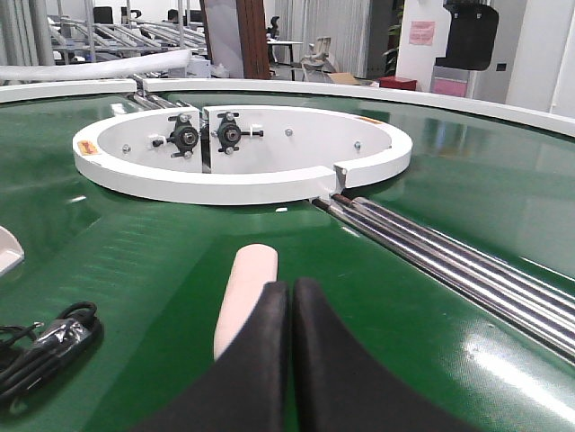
Prompt: Which of the two, point 277,238 or point 198,152, is further from the camera? Use a full sentence.
Response: Of point 277,238 and point 198,152, the camera is farther from point 198,152.

Prompt: In this photo, does point 352,275 lie less than 0.3 m from the point the shot was taken from? True or false?
Response: false

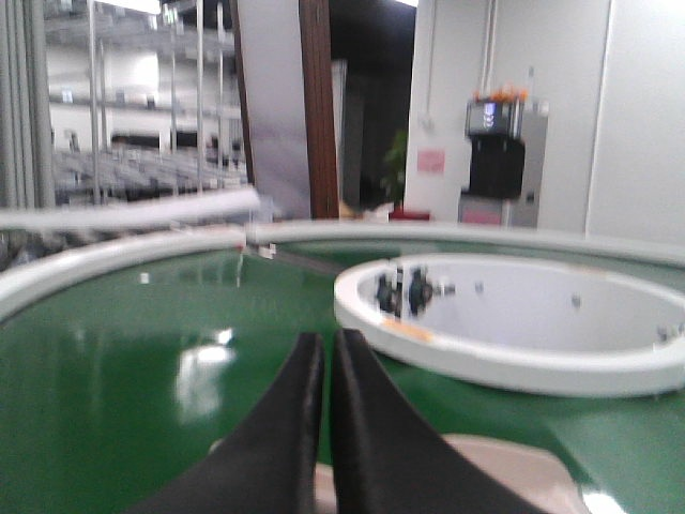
Prompt: Which of the two, point 638,363 or point 560,299, is further from the camera? Use a full sentence.
Response: Of point 638,363 and point 560,299, the camera is farther from point 560,299.

Prompt: In this photo, does point 197,364 lie less than 1 m from the point the shot was taken from? True or false?
Response: true

